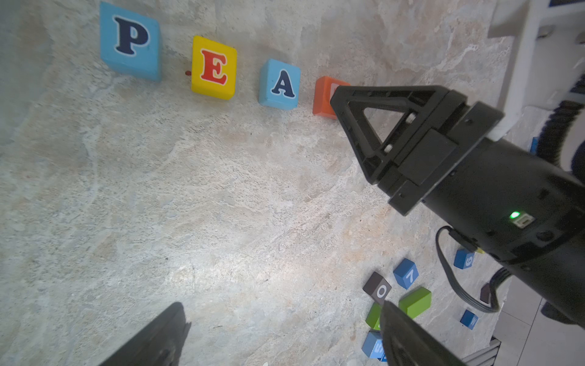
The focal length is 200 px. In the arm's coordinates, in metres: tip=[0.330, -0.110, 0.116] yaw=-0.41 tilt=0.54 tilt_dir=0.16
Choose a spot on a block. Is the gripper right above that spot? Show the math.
Block: pixel (129, 32)
Where the gripper would land: (233, 231)
Offset right in the image ≈ -0.058 m
Offset up in the image ≈ 0.130 m
Image right, in the arm's axes = (cos(yaw), sin(yaw)) = (cos(-0.41), sin(-0.41)) = (0.917, -0.399)
Image up, in the arm's axes = (-sin(yaw), cos(yaw)) = (0.399, 0.917)
Move = offset right × image right + offset up × image up = -0.058 × (0.917, -0.399) + 0.130 × (0.399, 0.917) = (-0.001, 0.142) m
Goal = tip + move = (0.330, -0.110) + (-0.001, 0.142) = (0.329, 0.032) m
Distance to move = √((-0.001)² + 0.142²) = 0.142 m
Lined up (within 0.02 m)? 0.142 ≥ 0.02, so no
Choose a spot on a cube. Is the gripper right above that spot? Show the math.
Cube: pixel (214, 62)
Where the gripper would land: (233, 231)
Offset right in the image ≈ -0.011 m
Offset up in the image ≈ 0.122 m
Image right, in the arm's axes = (cos(yaw), sin(yaw)) = (cos(-0.41), sin(-0.41)) = (0.917, -0.399)
Image up, in the arm's axes = (-sin(yaw), cos(yaw)) = (0.399, 0.917)
Move = offset right × image right + offset up × image up = -0.011 × (0.917, -0.399) + 0.122 × (0.399, 0.917) = (0.039, 0.116) m
Goal = tip + move = (0.330, -0.110) + (0.039, 0.116) = (0.369, 0.006) m
Distance to move = √(0.039² + 0.116²) = 0.122 m
Lined up (within 0.02 m)? 0.122 ≥ 0.02, so no
